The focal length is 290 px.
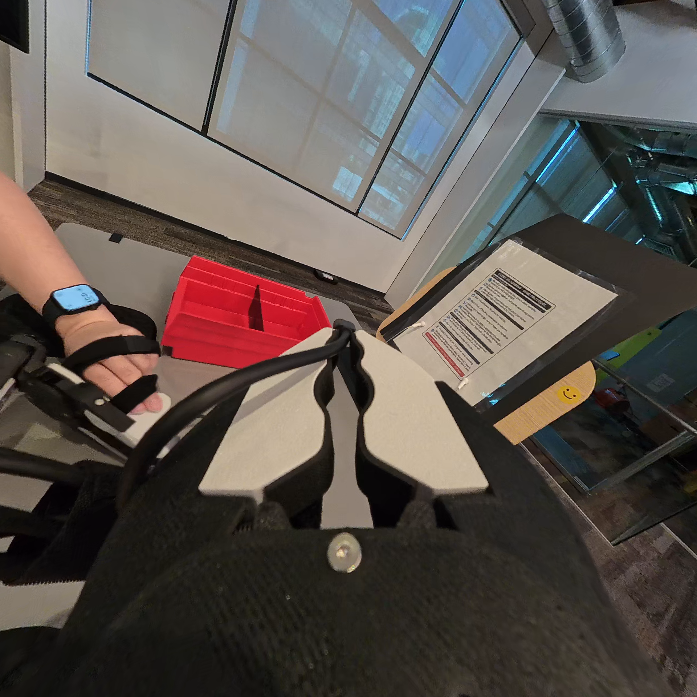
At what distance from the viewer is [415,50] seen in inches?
98.94

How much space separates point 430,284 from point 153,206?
282.2cm

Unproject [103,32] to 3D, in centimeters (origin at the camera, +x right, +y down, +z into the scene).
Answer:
(-155.0, -200.1, 185.2)

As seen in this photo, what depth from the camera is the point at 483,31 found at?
8.539 feet

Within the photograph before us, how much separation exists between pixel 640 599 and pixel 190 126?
4.40 m

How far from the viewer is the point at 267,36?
2.14 m

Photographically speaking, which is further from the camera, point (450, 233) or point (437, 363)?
point (450, 233)

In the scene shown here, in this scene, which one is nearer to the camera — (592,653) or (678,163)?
(592,653)

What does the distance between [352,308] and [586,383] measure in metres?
2.81

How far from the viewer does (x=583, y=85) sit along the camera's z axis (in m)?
2.54

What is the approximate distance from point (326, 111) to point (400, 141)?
803mm

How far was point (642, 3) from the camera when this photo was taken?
7.487 feet

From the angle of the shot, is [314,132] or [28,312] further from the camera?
[314,132]

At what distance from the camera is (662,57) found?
2.14m

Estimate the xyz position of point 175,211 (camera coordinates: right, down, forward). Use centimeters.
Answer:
(-151.5, -120.1, 255.6)

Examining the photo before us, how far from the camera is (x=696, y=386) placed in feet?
13.02

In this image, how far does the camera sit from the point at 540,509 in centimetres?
6.0
